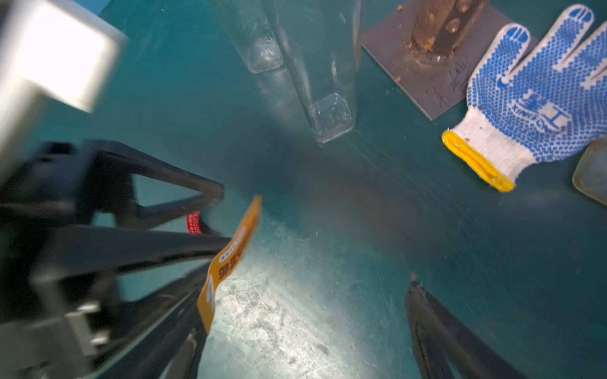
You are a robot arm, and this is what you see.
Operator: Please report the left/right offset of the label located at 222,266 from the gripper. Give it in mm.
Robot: Best guess: 43 millimetres to the left.
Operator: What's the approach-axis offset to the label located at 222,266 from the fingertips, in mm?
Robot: 17 millimetres from the fingertips.
